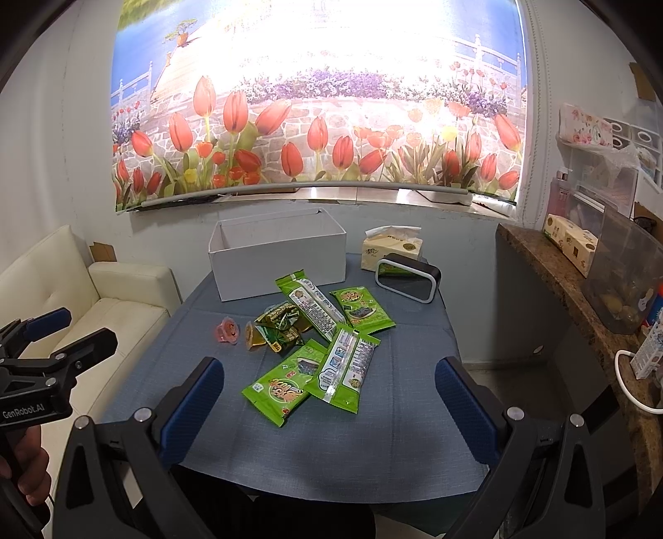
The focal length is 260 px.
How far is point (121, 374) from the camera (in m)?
0.632
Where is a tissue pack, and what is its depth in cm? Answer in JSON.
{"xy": [383, 240], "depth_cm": 58.2}
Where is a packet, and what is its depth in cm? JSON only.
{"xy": [277, 392], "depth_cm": 32.9}
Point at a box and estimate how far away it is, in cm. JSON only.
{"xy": [256, 249], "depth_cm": 48.3}
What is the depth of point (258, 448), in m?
0.268
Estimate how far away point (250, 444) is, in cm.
27.3
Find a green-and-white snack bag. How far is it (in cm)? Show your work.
Position in the image: (302, 292)
Opposite edges: (287, 275), (335, 329)
Size in pixels = √((335 - 287)² + (329 - 275)²) = 72 px
Physical size ≈ 12.7 cm
Distance from the camera = focal length · physical size / size in pixels = 260 · 12.7 / 72 = 45.9 cm
